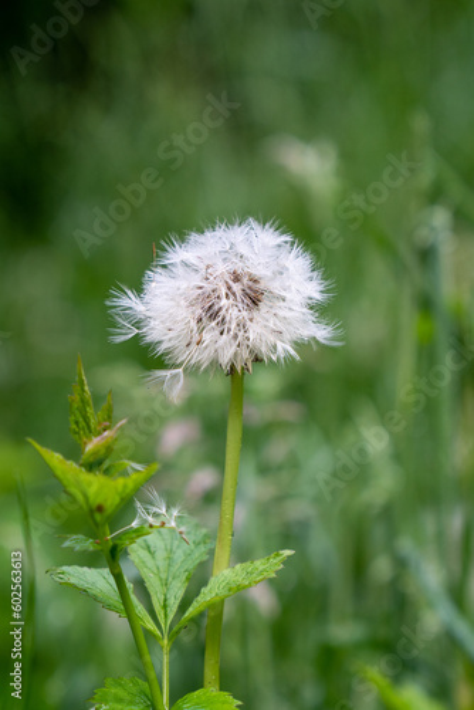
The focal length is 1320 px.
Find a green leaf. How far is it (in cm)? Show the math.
Location: (95, 484)
Edge pixels: (29, 440), (129, 497)
Size in the image = √((129 - 29)² + (497 - 440)²) = 115 px
True size ≈ 2.1 cm
Distance = focal length × true size / size in the image = 1320 × 2.1 / 115 = 24.1 cm
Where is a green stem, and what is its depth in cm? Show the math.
Location: (224, 531)
Edge pixels: (210, 685), (239, 375)
Size in the image = √((239 - 210)² + (685 - 375)²) = 311 px
True size ≈ 6.2 cm
Distance = focal length × true size / size in the image = 1320 × 6.2 / 311 = 26.3 cm
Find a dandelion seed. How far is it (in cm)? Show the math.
Location: (224, 301)
Edge pixels: (114, 330), (324, 281)
Size in the image = √((324 - 114)² + (330 - 281)²) = 216 px
True size ≈ 4.7 cm
Distance = focal length × true size / size in the image = 1320 × 4.7 / 216 = 28.7 cm
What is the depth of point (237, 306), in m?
0.285
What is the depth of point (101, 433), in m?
0.246
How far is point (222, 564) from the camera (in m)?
0.264
